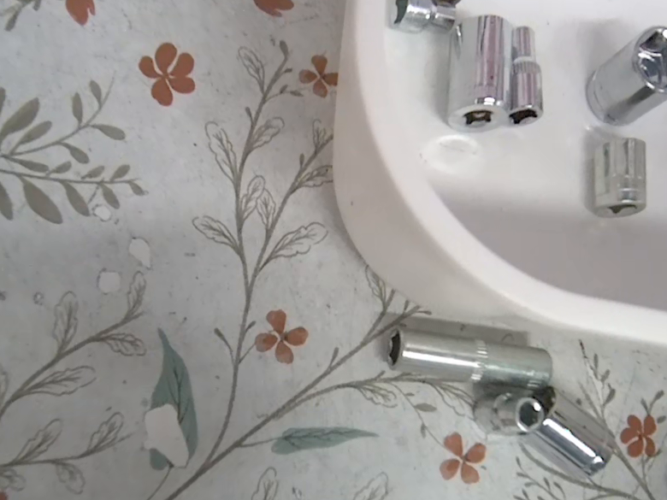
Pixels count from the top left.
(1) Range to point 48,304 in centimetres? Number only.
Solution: 15
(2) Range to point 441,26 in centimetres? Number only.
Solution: 19
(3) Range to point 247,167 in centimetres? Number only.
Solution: 17
